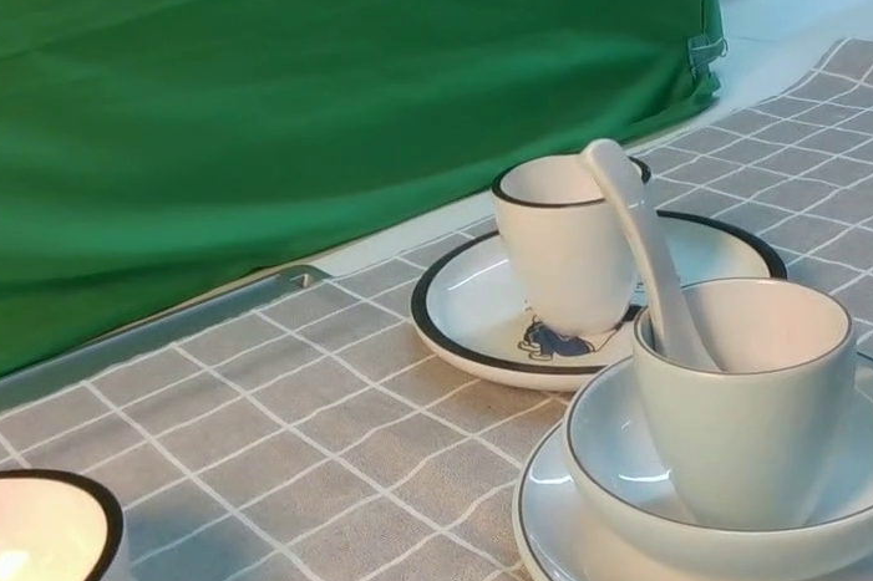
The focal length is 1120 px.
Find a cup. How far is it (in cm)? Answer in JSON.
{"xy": [742, 423], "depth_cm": 35.0}
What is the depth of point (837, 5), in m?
1.18
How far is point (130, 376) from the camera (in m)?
0.57
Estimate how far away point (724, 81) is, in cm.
95.9
